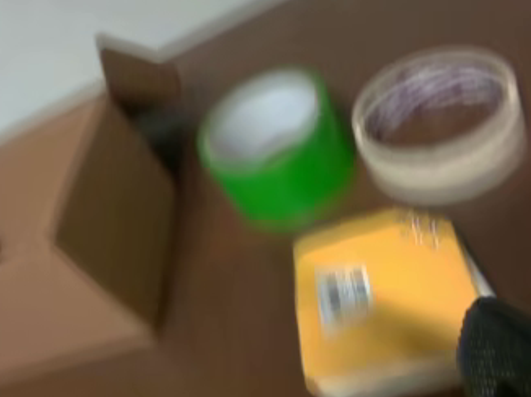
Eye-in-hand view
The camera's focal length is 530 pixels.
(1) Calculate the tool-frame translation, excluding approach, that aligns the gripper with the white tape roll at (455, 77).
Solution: right by 151 mm, down by 24 mm
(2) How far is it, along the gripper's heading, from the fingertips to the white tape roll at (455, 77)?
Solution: about 240 mm
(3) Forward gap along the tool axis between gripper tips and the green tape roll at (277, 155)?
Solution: about 195 mm
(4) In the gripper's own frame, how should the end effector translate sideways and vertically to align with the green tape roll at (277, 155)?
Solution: right by 39 mm, down by 56 mm
